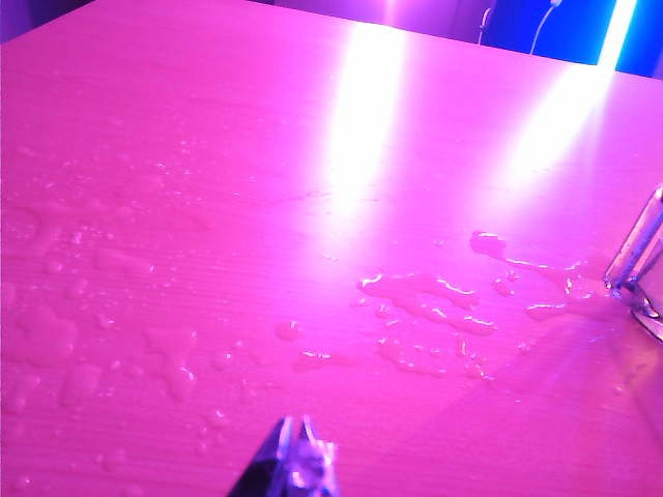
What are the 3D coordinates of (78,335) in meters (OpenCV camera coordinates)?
(-0.131, 0.043, 0.237)

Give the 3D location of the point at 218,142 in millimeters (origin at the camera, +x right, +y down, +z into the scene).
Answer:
(-106, -93, 409)

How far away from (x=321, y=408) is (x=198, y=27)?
0.581m

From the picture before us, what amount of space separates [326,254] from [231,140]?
0.165 m

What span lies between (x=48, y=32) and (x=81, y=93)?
166 millimetres

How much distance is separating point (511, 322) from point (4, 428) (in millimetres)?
267

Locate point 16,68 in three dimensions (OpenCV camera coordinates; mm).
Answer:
(-311, -174, 451)

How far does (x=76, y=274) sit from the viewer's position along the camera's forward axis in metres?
0.268

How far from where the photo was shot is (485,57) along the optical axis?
753 mm

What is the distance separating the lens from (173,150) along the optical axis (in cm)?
38.6

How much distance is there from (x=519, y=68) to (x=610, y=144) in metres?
0.242

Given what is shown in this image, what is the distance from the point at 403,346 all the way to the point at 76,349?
0.168 m

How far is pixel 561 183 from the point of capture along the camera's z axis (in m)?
0.454

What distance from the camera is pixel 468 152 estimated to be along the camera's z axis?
476mm

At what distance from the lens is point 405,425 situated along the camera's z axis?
8.98 inches

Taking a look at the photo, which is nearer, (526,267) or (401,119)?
(526,267)

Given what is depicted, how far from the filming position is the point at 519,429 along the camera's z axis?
237 mm

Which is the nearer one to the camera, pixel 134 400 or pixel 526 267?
pixel 134 400

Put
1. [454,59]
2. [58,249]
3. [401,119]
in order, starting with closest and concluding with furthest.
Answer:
[58,249] < [401,119] < [454,59]

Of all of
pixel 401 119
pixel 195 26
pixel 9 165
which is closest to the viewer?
pixel 9 165

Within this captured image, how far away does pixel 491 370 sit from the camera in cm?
26.2

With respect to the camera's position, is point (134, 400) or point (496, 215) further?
point (496, 215)

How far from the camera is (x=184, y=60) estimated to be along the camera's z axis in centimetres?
53.8
